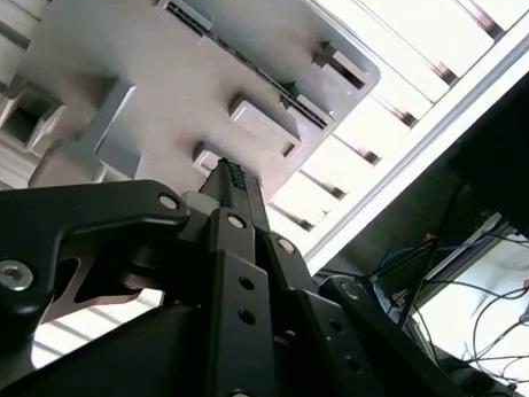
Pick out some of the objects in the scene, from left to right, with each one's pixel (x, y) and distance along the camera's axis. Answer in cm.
1. black cable: [411, 297]; 118.8 cm
2. black cable: [413, 254]; 134.7 cm

